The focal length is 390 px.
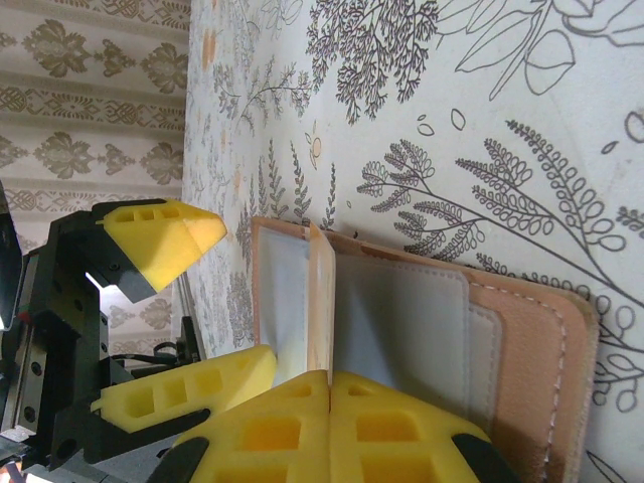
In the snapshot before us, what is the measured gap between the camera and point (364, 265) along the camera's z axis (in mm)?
116

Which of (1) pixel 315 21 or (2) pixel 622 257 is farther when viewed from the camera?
(1) pixel 315 21

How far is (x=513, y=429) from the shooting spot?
2.78 inches

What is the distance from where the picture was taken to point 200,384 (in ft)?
0.468

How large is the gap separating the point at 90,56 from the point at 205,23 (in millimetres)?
257

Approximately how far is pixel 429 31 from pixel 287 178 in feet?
0.319

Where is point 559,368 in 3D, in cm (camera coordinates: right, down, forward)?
(3.8, 2.0, 6.2)

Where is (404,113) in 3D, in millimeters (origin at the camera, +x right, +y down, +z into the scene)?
(20, -32, 99)

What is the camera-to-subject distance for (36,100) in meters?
0.524

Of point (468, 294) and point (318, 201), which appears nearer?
point (468, 294)

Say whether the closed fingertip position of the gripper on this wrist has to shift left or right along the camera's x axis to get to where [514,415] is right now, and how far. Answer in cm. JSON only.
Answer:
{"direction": "right", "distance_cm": 3.3}

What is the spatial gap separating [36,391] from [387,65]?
0.171 m

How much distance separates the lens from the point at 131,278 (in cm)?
22.9

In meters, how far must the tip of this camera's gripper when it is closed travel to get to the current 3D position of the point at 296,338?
0.067

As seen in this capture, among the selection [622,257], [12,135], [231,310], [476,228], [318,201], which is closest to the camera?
[622,257]

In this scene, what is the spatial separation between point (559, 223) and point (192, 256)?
21.0cm

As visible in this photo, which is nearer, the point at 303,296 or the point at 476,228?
the point at 476,228

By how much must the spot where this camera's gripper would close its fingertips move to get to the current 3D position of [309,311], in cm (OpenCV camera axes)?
(-0.7, -0.9, 5.6)

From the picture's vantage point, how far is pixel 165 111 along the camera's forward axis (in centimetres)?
59.1

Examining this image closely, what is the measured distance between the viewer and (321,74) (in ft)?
0.471

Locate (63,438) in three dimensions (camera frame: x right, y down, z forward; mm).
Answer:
(-84, 64, 125)

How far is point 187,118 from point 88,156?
190 mm

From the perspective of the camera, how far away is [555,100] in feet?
0.207

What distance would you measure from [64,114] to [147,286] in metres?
0.449

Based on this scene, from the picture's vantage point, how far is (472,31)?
7.9 centimetres

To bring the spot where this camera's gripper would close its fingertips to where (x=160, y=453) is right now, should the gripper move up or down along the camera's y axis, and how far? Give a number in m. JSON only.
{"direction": "down", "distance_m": 0.035}

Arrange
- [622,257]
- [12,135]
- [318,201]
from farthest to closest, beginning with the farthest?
[12,135]
[318,201]
[622,257]
